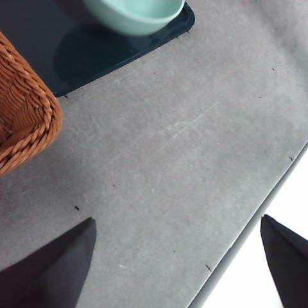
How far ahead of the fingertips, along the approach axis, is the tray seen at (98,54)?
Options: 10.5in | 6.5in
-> 10.5in
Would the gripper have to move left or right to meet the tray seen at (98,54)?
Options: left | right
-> left
